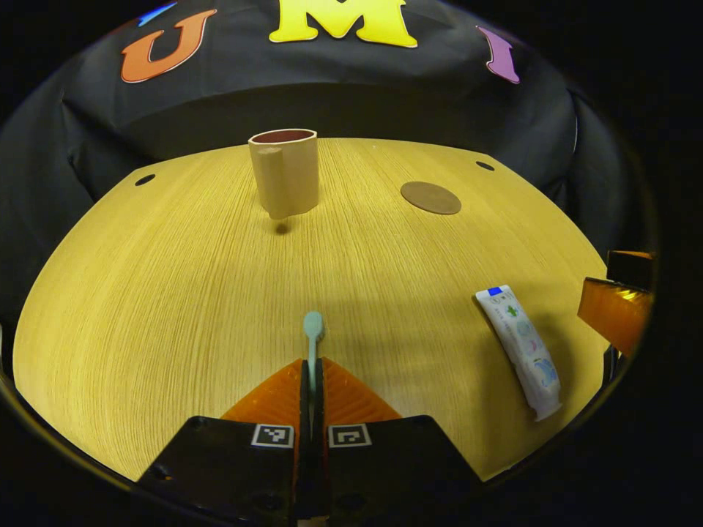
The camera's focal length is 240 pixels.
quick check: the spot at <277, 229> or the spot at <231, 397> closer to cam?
spot at <231, 397>

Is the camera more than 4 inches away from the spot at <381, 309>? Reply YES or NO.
YES.

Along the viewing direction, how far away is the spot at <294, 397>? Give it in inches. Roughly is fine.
4

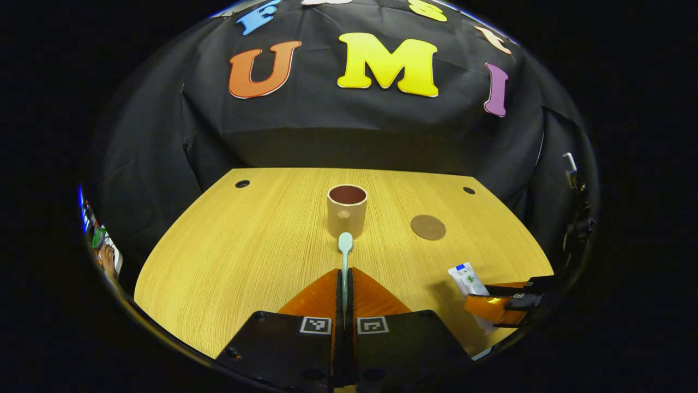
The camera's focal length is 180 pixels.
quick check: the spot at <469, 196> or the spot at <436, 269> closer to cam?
spot at <436, 269>

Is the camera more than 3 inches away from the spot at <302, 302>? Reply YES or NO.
YES.

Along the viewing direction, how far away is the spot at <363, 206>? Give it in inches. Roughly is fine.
12

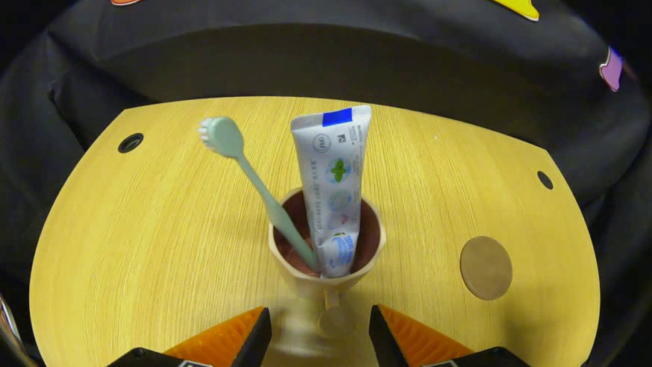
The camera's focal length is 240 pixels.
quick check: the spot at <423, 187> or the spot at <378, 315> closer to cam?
spot at <378, 315>

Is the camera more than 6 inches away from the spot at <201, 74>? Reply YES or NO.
YES.

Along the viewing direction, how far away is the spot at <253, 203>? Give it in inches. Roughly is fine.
10

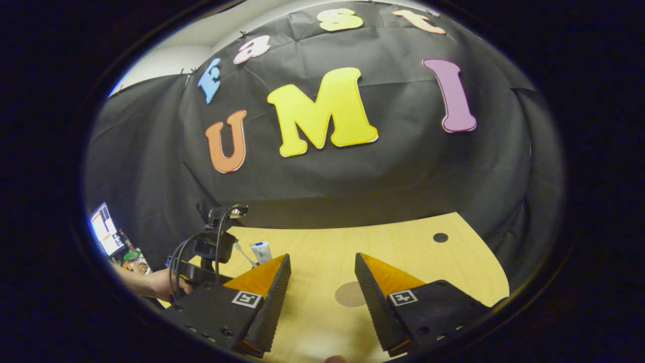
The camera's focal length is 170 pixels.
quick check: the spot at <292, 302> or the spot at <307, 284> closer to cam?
spot at <292, 302>

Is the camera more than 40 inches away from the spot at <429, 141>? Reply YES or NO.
NO.

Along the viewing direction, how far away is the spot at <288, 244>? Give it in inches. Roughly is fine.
22

